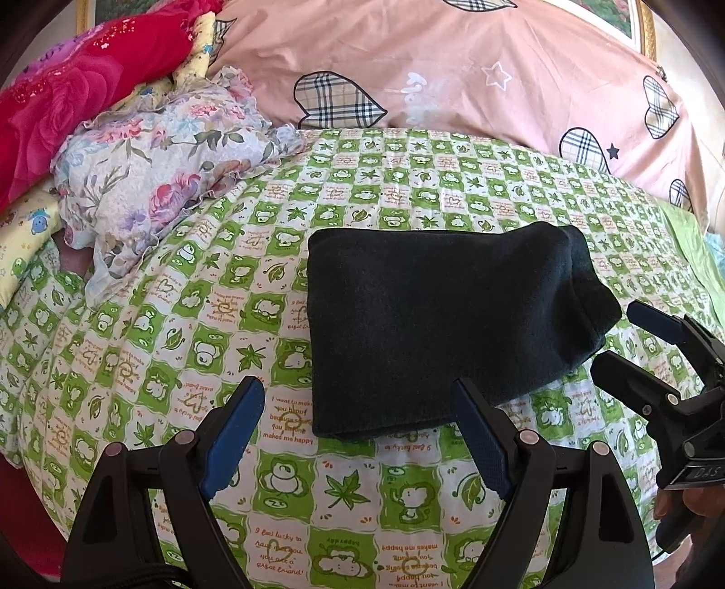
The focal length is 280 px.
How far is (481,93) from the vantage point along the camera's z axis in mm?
372

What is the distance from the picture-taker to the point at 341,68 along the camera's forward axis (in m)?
0.378

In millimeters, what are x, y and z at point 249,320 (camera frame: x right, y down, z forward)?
(-96, 15, 238)

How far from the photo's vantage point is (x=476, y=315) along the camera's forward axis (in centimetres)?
16.5

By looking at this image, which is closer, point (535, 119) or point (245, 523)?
point (245, 523)

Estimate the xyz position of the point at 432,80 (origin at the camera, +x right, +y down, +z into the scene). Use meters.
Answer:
(0.136, -0.403, 0.373)

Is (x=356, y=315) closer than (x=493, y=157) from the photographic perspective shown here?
Yes

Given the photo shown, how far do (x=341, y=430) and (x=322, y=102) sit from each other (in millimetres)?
557

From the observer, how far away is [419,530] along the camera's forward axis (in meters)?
0.125

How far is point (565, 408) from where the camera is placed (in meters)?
0.170

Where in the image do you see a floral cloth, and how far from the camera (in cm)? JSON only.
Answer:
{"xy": [158, 172], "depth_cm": 28.5}

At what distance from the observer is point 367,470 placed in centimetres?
15.4

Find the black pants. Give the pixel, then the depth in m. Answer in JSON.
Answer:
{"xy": [444, 326], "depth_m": 0.162}

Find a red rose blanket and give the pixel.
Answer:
(68, 99)

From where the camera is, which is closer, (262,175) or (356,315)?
(356,315)

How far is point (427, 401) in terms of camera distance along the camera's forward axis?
13.7 centimetres

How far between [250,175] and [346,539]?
1.498 ft

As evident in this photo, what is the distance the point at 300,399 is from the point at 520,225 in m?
0.350

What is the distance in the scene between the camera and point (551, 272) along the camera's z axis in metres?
0.168

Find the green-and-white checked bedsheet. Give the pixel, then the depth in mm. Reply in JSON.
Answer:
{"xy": [190, 317], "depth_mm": 232}

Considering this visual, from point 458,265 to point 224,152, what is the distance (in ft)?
1.270
